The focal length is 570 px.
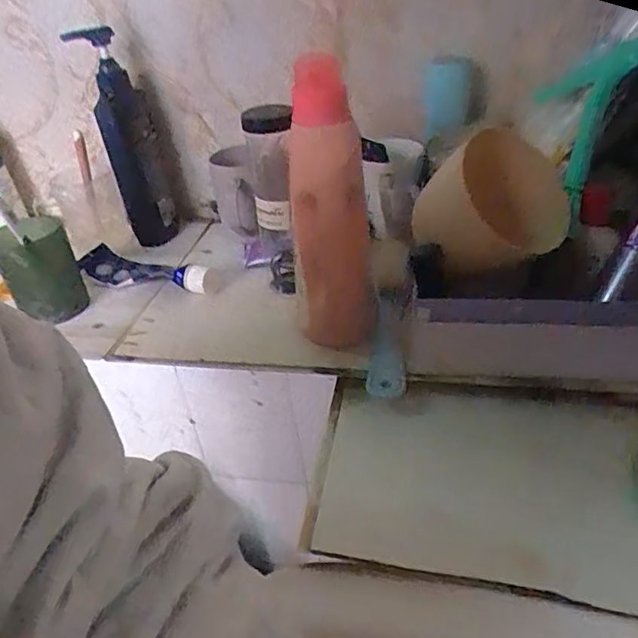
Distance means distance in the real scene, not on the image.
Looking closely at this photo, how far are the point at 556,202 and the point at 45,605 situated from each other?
542mm

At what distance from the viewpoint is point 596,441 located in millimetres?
399

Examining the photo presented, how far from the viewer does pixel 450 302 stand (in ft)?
1.399

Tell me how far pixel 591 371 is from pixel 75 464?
1.230 ft

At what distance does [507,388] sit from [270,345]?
21.2 centimetres

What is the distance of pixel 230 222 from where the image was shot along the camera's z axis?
69.5 cm

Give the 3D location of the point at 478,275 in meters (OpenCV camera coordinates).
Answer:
(0.134, -0.037, 0.479)

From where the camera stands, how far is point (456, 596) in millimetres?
351

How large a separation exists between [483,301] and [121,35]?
525 millimetres

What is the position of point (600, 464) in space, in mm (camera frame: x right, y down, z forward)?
(191, 98, 385)

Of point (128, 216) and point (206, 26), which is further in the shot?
point (128, 216)

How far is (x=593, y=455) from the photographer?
392 millimetres

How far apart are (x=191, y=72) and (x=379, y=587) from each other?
23.23 inches

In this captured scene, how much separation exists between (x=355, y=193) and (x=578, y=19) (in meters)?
0.231

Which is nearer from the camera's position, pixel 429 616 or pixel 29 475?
pixel 29 475

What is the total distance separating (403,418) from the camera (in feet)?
1.514

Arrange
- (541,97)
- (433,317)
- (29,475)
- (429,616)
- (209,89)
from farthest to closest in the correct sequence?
1. (209,89)
2. (541,97)
3. (433,317)
4. (429,616)
5. (29,475)

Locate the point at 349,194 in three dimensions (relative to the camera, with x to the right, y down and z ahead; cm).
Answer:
(2.7, -10.8, 49.5)

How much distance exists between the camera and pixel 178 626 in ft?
0.775

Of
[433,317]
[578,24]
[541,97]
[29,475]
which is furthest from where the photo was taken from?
[541,97]

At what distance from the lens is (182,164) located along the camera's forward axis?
2.442ft

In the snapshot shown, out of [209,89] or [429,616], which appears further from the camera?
[209,89]

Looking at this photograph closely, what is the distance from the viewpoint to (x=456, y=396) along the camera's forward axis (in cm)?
46.7
